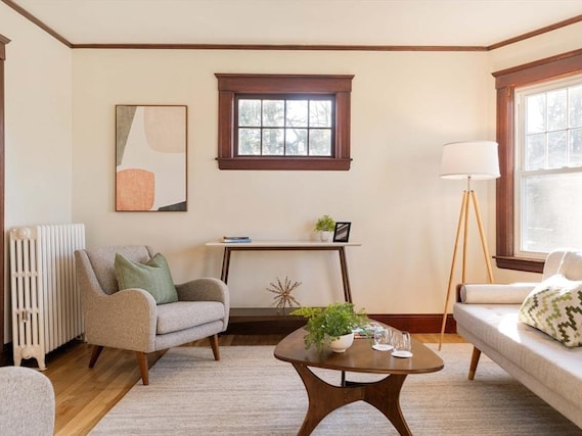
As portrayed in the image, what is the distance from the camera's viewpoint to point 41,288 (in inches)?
112

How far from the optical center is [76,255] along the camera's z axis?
2.82 metres

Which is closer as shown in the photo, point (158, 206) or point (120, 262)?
point (120, 262)

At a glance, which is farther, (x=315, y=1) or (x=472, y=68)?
(x=472, y=68)

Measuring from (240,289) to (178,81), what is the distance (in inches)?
77.0

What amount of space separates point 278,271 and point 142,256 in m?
1.17

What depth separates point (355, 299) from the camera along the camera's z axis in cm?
371

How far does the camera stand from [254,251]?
3693 mm

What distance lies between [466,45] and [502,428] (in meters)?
3.11

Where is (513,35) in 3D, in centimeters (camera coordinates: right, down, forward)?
(189, -155, 344)

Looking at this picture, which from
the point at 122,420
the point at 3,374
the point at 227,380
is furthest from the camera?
the point at 227,380

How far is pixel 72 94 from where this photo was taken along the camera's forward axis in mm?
3657

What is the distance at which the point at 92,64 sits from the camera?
367 cm

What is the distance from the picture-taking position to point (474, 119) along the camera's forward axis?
12.1 feet

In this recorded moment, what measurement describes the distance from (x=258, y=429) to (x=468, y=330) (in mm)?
1421

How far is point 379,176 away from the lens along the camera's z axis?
3688mm

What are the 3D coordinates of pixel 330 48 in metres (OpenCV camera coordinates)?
(0.36, -1.53, 3.67)

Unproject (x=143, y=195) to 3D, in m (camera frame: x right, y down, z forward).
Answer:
(-1.31, -0.20, 3.65)

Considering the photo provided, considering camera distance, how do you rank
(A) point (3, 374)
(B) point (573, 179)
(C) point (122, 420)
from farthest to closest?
1. (B) point (573, 179)
2. (C) point (122, 420)
3. (A) point (3, 374)

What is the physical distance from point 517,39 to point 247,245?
114 inches

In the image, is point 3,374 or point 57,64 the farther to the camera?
point 57,64

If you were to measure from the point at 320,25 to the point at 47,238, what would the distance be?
2617 millimetres

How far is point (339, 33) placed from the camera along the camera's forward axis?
11.2ft
